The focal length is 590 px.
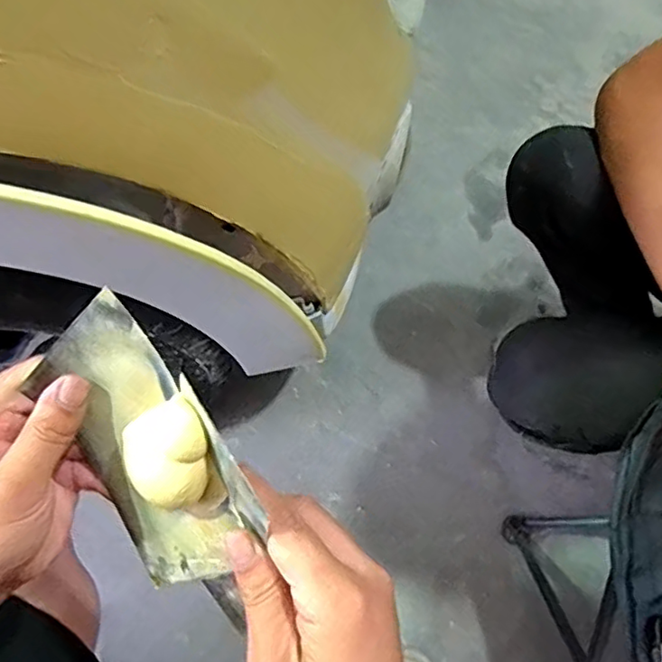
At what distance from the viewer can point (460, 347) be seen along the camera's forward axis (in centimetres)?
101.5

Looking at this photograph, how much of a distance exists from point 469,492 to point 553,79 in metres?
0.982

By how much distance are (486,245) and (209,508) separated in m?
0.927

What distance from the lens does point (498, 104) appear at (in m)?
1.276

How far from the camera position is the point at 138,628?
78.1 cm

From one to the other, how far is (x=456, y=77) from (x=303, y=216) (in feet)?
3.102

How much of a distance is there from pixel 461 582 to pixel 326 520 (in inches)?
25.49

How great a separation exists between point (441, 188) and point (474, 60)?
40.5 cm

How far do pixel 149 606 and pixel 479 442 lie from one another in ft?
1.763

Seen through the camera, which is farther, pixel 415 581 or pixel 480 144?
pixel 480 144

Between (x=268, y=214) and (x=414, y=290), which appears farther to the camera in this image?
(x=414, y=290)

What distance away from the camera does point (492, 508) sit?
901 mm

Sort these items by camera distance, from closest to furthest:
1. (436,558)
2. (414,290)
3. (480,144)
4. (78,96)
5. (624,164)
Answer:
1. (78,96)
2. (624,164)
3. (436,558)
4. (414,290)
5. (480,144)

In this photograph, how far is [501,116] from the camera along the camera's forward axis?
126.0cm

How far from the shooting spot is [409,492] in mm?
902

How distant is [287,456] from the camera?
35.52 inches

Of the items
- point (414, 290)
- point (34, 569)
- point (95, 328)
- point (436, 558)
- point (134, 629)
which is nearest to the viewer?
point (95, 328)

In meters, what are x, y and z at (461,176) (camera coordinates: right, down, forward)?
(0.261, -0.310, 1.171)

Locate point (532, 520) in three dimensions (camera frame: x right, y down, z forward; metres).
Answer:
(0.301, 0.283, 0.880)

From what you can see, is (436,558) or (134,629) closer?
(134,629)

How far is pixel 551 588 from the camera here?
2.536ft

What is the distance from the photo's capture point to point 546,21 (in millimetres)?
1454

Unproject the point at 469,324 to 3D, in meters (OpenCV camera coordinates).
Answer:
(0.243, -0.011, 1.032)
